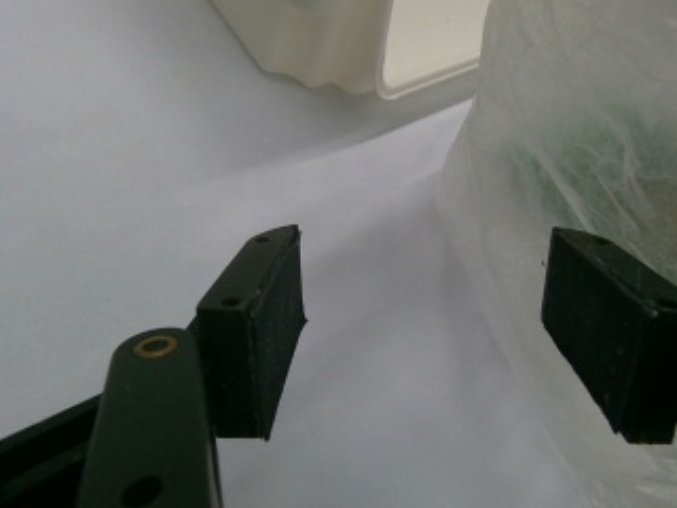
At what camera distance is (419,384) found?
17.5cm

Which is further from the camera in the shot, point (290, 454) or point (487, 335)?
point (487, 335)

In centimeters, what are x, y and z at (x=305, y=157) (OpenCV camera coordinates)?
(-1.4, -4.2, 20.4)

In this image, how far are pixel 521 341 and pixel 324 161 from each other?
11.7 centimetres

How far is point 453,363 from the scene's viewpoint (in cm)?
18.2

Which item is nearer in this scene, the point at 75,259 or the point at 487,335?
the point at 75,259

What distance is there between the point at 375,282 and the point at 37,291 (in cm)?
11.6

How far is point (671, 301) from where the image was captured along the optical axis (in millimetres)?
68

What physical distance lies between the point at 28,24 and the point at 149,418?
7.99 inches

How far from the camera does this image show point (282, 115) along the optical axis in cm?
21.0

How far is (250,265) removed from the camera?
0.088 metres

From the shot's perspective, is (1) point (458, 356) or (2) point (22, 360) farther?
(1) point (458, 356)

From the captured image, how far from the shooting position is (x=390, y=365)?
6.91 inches

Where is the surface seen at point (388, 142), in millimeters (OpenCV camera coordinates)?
(24, -54, 221)

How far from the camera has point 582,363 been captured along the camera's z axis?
0.282 feet

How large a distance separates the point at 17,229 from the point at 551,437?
0.210m

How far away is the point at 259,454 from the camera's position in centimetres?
15.2

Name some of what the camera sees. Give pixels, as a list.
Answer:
- bag (650, 159)
